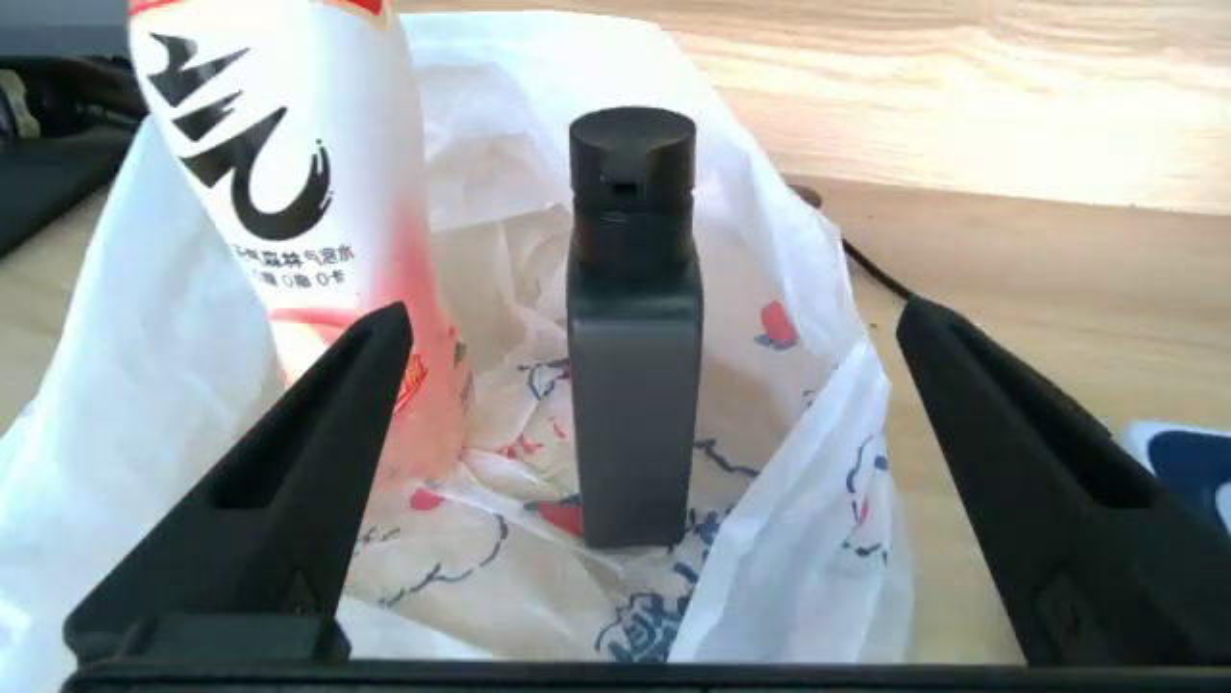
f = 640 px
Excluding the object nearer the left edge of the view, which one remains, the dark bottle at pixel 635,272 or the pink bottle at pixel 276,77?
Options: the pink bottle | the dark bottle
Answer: the dark bottle
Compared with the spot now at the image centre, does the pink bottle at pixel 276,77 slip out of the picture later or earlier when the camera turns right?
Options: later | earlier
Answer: earlier
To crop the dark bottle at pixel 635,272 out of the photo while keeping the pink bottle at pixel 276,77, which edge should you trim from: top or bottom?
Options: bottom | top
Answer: bottom
